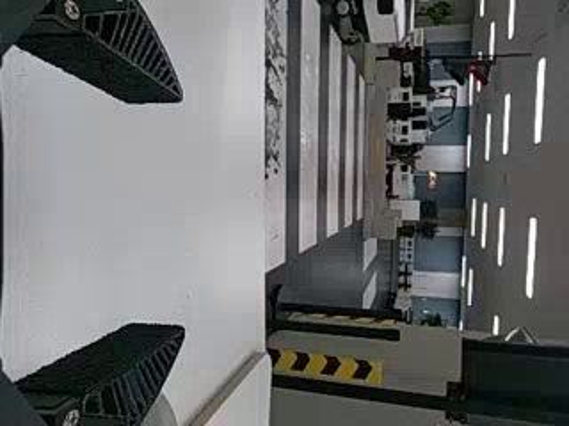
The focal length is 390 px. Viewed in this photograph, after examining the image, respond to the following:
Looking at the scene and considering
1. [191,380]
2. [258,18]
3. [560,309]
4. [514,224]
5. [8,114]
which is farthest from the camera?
[514,224]

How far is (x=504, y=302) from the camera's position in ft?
23.466

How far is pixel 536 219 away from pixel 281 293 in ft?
15.208

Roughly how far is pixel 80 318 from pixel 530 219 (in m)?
6.754

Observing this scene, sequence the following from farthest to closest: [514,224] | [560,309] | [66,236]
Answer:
[514,224], [560,309], [66,236]

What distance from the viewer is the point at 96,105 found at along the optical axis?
320 millimetres

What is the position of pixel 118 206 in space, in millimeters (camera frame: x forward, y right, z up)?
(343, -139, 5)

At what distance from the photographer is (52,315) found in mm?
289

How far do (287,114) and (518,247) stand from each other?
5538 millimetres

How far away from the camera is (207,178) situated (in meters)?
0.472

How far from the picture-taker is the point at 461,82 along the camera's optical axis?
592.0 cm

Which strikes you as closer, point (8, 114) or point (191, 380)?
point (8, 114)

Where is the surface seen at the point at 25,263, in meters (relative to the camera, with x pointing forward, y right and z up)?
(0.271, -0.168, -0.033)

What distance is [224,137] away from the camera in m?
0.506

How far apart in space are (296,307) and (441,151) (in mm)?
10445

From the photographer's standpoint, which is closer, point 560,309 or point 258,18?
point 258,18

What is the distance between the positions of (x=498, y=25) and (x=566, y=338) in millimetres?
7164

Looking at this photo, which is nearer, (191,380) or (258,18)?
(191,380)

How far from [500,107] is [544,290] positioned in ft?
16.979

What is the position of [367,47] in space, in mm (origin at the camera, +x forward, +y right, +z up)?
(5976, 1314, 2635)

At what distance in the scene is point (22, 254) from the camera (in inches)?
10.58

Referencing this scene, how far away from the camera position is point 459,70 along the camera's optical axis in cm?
576.9

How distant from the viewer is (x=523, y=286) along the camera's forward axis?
5.933 meters
